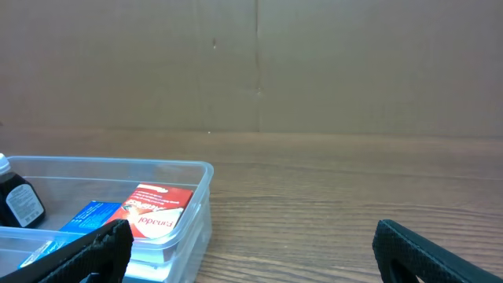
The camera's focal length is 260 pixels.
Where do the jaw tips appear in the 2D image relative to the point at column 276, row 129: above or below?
below
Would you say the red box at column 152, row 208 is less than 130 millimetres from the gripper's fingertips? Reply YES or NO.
NO
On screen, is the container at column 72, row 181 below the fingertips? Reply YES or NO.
NO
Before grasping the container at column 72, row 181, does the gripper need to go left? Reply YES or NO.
YES
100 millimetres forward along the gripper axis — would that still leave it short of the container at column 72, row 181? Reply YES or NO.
YES
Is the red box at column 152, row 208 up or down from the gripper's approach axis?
down
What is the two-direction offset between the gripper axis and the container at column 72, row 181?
left by 264 millimetres, down by 140 millimetres
